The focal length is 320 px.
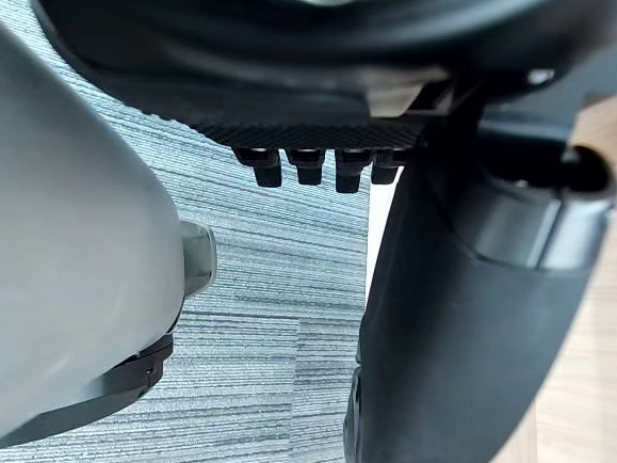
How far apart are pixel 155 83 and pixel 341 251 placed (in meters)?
0.500

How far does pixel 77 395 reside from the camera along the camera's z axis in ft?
0.320

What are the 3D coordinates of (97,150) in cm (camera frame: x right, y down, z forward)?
(-4.4, -1.7, 7.1)

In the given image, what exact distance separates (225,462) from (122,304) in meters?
0.442

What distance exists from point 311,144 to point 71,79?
1.593ft

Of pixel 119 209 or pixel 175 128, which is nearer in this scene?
pixel 119 209

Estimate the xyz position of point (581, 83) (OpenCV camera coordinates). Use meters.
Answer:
(0.040, -0.022, 0.044)

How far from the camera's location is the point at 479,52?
0.137ft

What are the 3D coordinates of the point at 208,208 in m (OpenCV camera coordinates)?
(-0.142, -0.032, 0.465)

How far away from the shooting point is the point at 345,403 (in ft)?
1.622

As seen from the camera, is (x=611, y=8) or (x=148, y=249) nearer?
(x=611, y=8)

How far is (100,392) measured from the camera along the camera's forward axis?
105 millimetres

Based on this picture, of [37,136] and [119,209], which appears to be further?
[119,209]

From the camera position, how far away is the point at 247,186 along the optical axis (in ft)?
1.620

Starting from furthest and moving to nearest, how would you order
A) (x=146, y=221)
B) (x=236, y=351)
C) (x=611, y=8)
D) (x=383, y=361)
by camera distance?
(x=236, y=351)
(x=146, y=221)
(x=383, y=361)
(x=611, y=8)

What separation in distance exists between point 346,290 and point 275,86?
19.79 inches

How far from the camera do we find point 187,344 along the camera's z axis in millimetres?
421

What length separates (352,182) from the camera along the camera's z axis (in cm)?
15.3

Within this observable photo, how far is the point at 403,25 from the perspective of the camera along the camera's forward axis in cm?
4.0

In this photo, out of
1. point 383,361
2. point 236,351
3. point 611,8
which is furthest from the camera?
point 236,351

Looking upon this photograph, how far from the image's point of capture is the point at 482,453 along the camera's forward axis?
5.9cm

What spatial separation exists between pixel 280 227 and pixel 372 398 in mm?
444

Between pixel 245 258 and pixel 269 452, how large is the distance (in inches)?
10.63
